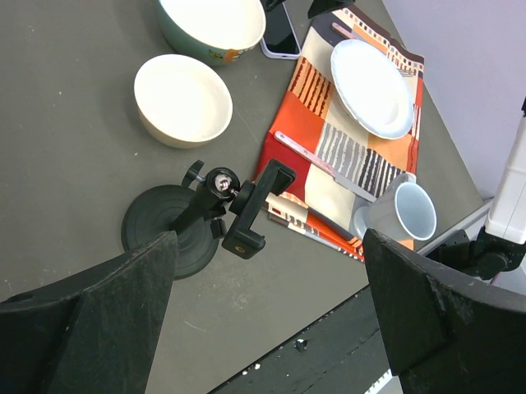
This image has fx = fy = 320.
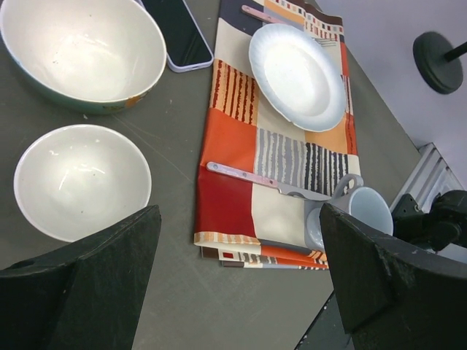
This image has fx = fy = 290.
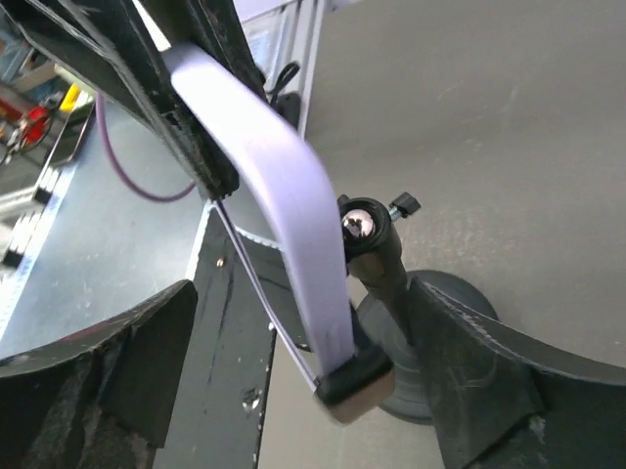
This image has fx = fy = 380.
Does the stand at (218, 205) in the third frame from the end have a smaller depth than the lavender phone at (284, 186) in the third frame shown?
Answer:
no
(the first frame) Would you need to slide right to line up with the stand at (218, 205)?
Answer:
no
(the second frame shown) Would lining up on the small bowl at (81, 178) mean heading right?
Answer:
no
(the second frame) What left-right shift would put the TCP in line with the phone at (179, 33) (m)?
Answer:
left 0.093
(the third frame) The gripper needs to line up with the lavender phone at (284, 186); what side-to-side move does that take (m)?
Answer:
left 0.001
